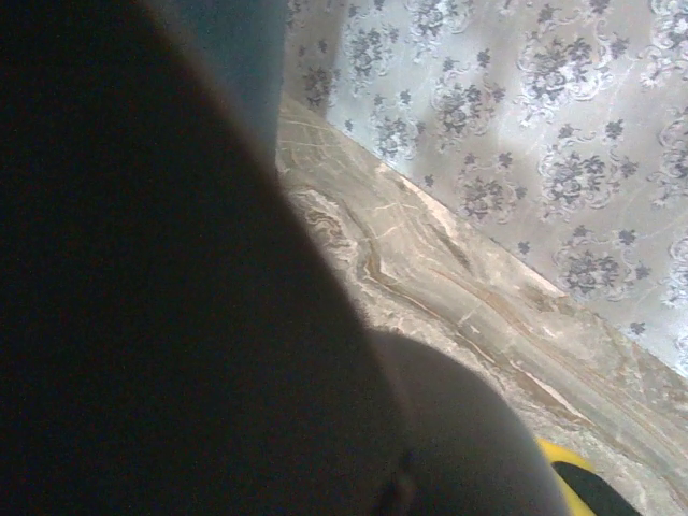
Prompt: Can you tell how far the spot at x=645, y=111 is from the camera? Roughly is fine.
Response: 0.29 m

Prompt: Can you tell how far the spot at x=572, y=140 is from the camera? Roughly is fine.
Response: 0.33 m

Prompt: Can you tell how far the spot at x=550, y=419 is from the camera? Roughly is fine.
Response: 0.30 m

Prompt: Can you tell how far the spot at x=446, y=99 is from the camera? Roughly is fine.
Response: 0.39 m

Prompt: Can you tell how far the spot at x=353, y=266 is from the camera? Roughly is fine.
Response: 0.36 m

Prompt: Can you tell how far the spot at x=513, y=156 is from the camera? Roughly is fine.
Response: 0.37 m

